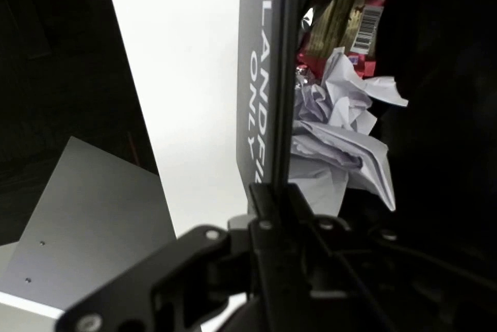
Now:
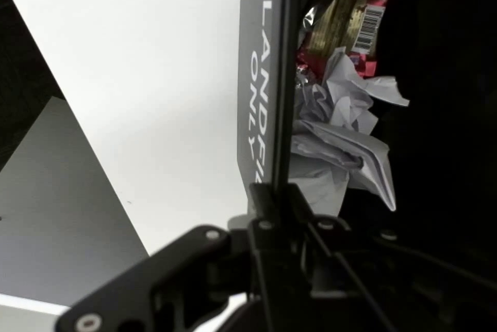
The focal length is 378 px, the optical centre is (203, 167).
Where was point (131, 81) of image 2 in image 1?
[200, 148]
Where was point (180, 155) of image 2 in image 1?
[225, 204]
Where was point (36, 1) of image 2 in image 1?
[150, 91]
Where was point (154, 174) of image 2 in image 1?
[204, 217]
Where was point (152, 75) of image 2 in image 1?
[216, 145]
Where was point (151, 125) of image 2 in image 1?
[208, 181]
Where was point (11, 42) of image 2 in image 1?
[39, 84]
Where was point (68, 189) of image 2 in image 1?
[93, 222]
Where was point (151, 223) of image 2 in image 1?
hidden
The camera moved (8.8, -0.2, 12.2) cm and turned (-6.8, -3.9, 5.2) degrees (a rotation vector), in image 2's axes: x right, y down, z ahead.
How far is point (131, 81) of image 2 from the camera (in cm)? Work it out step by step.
Same point in image 1: (200, 148)
Lens distortion: small
Without the rotation = (200, 148) rotated by (6.8, 3.9, -5.2) degrees = (222, 102)
Parallax in x = 222 - 131 = 91 px
Pixels from centre = 222 - 203 = 19 px
Depth = (focal length × move right - pixels from centre × move ahead) / parallax = (378 × 8.8 - 19 × 12.2) / 91 = (3326.4 - 231.8) / 91 = 3094.6 / 91 = 34.0 cm
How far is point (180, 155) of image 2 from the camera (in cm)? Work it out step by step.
Same point in image 1: (225, 204)
Lens distortion: small
Without the rotation = (225, 204) rotated by (6.8, 3.9, -5.2) degrees = (252, 156)
Parallax in x = 252 - 180 = 72 px
Pixels from centre = 252 - 203 = 49 px
Depth = (focal length × move right - pixels from centre × move ahead) / parallax = (378 × 8.8 - 49 × 12.2) / 72 = (3326.4 - 597.8) / 72 = 2728.6 / 72 = 37.9 cm
